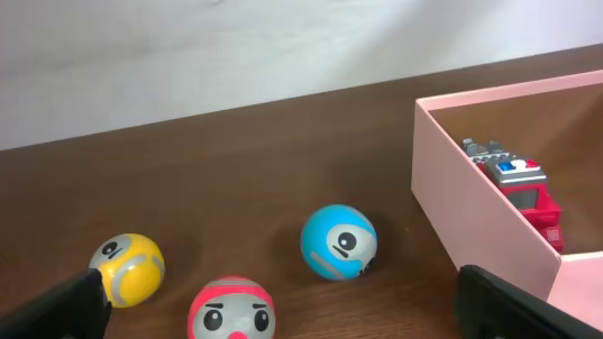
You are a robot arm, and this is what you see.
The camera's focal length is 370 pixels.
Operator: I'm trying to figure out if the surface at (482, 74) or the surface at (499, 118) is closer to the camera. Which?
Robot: The surface at (499, 118).
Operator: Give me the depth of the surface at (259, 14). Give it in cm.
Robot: 53.5 cm.
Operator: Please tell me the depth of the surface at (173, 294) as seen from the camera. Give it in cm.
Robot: 30.8 cm.
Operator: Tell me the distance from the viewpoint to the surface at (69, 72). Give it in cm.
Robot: 54.1 cm.
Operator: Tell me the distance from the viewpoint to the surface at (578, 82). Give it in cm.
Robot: 32.5 cm.
